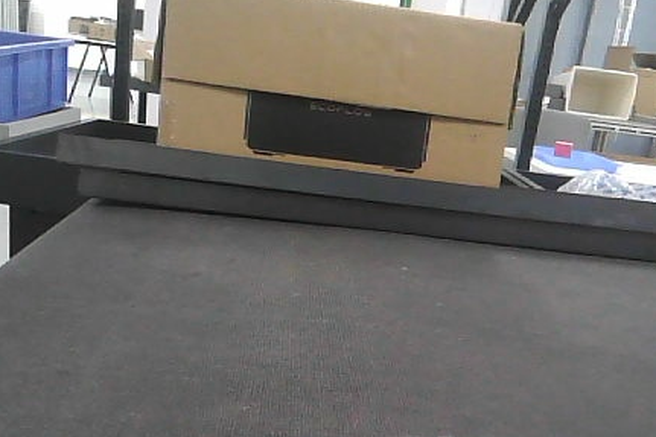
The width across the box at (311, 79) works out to 0.21 m.
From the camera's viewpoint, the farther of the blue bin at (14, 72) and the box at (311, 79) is the blue bin.
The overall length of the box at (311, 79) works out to 0.46 m.
